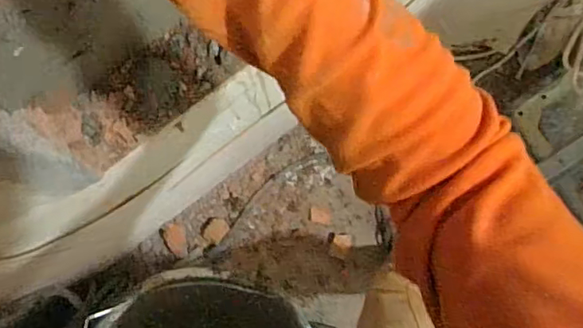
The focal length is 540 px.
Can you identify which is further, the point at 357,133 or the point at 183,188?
the point at 183,188

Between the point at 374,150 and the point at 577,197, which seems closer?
the point at 374,150

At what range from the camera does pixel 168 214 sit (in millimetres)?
1499

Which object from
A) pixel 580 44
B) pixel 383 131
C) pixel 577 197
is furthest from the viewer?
pixel 577 197

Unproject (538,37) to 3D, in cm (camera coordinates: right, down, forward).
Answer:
(69.8, -35.6, 153.4)

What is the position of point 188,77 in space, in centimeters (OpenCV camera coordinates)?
(-12.4, -10.4, 65.2)

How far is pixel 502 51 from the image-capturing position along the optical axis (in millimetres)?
1456

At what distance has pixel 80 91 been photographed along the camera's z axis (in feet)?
2.059

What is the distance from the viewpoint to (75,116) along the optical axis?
0.631 metres

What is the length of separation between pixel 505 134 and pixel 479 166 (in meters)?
0.032

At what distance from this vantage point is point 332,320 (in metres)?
1.529

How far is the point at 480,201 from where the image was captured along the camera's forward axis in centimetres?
28.4

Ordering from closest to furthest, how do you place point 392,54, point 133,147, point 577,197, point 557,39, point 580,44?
point 392,54, point 133,147, point 580,44, point 577,197, point 557,39

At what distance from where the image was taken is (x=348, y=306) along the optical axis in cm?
157.5

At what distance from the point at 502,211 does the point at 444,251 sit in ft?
0.122

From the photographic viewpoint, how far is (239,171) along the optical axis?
4.992 ft

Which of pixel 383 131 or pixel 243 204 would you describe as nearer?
pixel 383 131

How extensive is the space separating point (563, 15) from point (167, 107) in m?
1.243

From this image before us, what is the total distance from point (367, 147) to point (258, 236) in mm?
1275

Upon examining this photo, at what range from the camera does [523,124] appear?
1.333 metres

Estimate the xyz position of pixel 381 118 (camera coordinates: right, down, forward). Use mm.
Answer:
(46, -23, 279)

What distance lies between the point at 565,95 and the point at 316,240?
2.412 feet

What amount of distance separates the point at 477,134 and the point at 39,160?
393 millimetres
